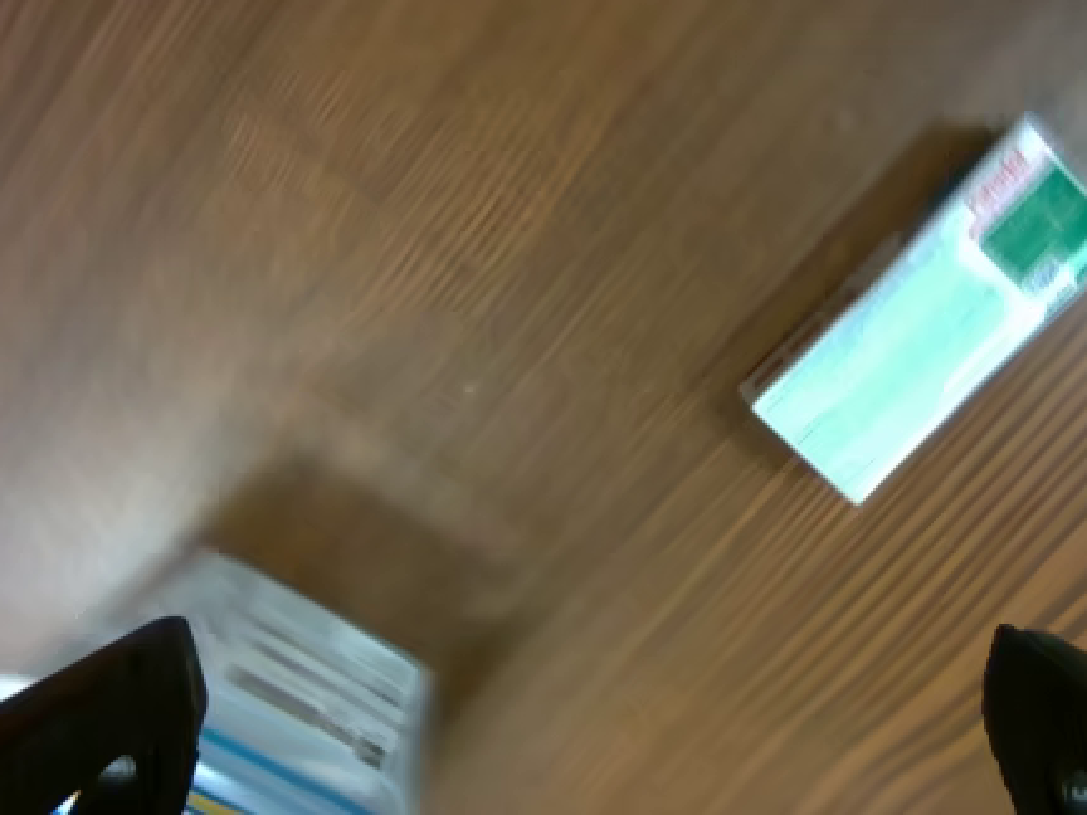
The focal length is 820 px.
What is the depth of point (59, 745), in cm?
6.9
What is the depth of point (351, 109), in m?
0.26
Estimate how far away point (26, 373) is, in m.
0.28
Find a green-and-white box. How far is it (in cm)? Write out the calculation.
Pixel: (937, 313)
Edge pixels: (793, 449), (1081, 179)
Apparent size = sqrt((1081 - 793)**2 + (449 - 179)**2) = 395 px
Real size ~ 12.0 cm
Distance = focal length * real size / apparent size = 820 * 12.0 / 395 = 24.9 cm
